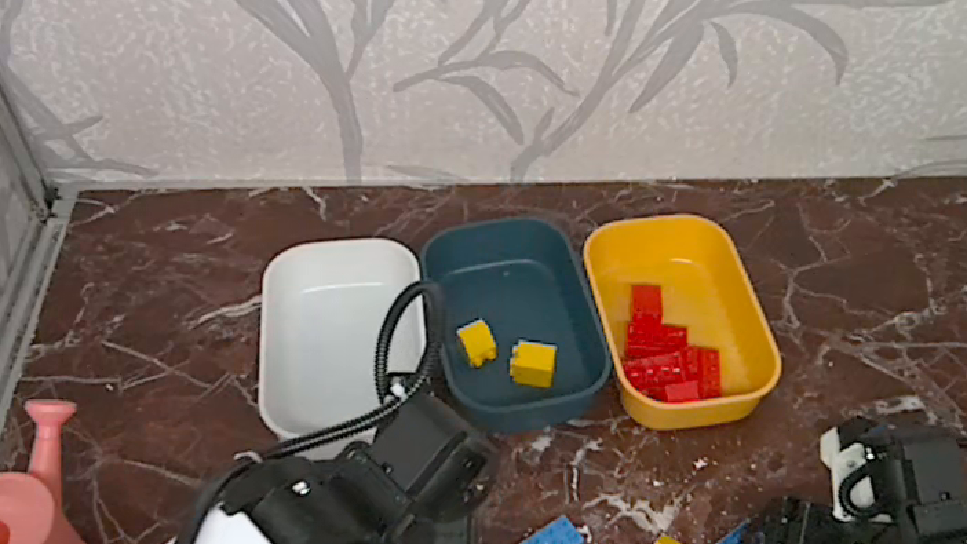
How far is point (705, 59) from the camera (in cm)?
113.9
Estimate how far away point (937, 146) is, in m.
1.24
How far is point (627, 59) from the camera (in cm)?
113.9
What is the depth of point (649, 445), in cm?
101.0
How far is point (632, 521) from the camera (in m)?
0.96
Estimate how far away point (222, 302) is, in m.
1.12
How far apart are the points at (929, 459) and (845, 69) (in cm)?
58.6
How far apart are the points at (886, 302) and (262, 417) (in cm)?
68.7
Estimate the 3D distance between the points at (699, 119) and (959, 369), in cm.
40.1
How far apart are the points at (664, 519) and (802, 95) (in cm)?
53.4
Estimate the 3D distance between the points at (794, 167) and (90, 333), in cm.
85.5
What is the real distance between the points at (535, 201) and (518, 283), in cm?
12.6
